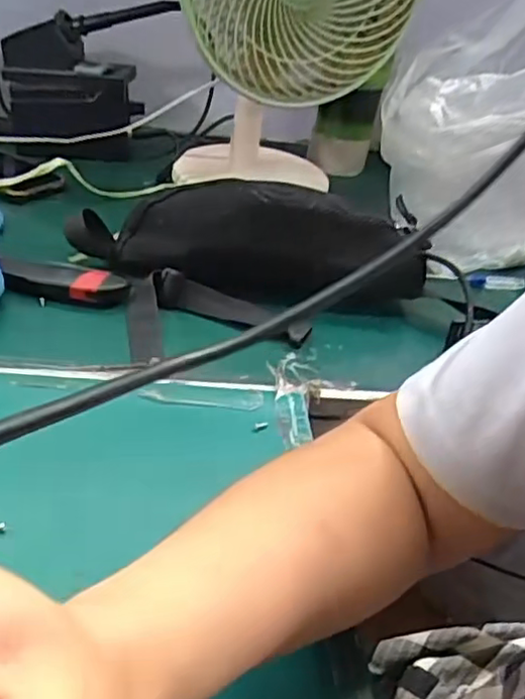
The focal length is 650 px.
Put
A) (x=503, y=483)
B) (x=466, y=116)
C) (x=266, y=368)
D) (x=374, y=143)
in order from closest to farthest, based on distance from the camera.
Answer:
(x=503, y=483), (x=266, y=368), (x=466, y=116), (x=374, y=143)

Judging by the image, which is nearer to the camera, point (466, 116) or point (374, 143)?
point (466, 116)

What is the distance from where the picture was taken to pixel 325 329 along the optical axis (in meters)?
0.58

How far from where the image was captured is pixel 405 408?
0.31 m

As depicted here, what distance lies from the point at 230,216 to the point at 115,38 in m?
0.41

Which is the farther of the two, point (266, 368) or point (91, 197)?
point (91, 197)

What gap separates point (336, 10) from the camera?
68.1cm

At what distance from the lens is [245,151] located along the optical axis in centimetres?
85.1

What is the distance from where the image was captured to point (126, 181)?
2.811 ft

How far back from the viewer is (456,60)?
76.6 cm

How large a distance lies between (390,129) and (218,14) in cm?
22.5

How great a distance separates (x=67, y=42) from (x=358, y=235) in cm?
48.5

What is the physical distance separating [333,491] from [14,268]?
0.41 meters

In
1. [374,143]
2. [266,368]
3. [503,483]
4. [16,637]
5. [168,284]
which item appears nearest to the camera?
[16,637]

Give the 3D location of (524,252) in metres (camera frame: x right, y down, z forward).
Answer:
(0.272, -0.098, 0.735)

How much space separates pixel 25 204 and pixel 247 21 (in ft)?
0.97

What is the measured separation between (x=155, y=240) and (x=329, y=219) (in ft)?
0.51

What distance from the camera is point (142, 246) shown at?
0.60 metres

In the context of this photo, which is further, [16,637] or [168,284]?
[168,284]

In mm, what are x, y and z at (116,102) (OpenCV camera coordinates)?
(-185, -305, 832)

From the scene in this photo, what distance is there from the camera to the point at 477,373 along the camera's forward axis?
0.29 metres

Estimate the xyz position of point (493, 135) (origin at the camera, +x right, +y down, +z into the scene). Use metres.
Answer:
(0.222, -0.206, 0.694)

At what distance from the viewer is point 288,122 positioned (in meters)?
0.96
